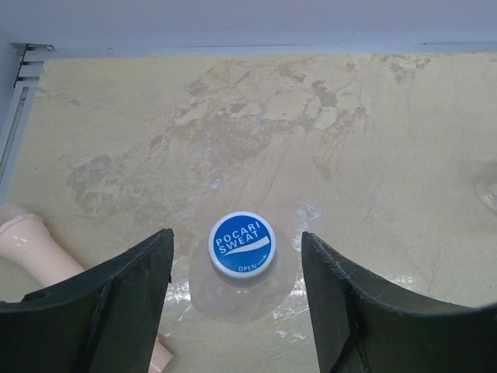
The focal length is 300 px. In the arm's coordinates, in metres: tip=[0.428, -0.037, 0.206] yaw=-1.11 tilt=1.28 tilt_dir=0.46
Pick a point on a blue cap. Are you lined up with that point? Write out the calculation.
Blue cap: pixel (242, 245)
Spot straight below the gripper: (236, 238)
Gap right in the picture ≈ 0.004 m
Gap up in the picture ≈ -0.008 m
Picture right, in the arm's axes = (cos(yaw), sin(yaw)) = (cos(-1.11), sin(-1.11)) = (0.445, -0.896)
Picture up, in the arm's axes = (-sin(yaw), cos(yaw)) = (0.896, 0.445)
Move = gap right × picture right + gap up × picture up = 0.004 × (0.445, -0.896) + (-0.008) × (0.896, 0.445) = (-0.005, -0.007) m
Goal = tip + move = (0.428, -0.037) + (-0.005, -0.007) = (0.423, -0.044) m
Distance to move = √((-0.005)² + (-0.007)²) = 0.009 m
Lined up (within 0.02 m)? 0.009 < 0.02, so yes
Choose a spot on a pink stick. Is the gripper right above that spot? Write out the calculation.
Pink stick: pixel (31, 245)
Spot straight below the gripper: (236, 238)
Gap right in the picture ≈ -0.208 m
Gap up in the picture ≈ 0.034 m (measured parallel to the ground, though from here the point appears below the landing spot)
Picture right, in the arm's axes = (cos(yaw), sin(yaw)) = (cos(-1.11), sin(-1.11)) = (0.445, -0.896)
Picture up, in the arm's axes = (-sin(yaw), cos(yaw)) = (0.896, 0.445)
Move = gap right × picture right + gap up × picture up = -0.208 × (0.445, -0.896) + 0.034 × (0.896, 0.445) = (-0.062, 0.201) m
Goal = tip + move = (0.428, -0.037) + (-0.062, 0.201) = (0.366, 0.164) m
Distance to move = √((-0.062)² + 0.201²) = 0.210 m
Lined up (within 0.02 m)? 0.210 ≥ 0.02, so no
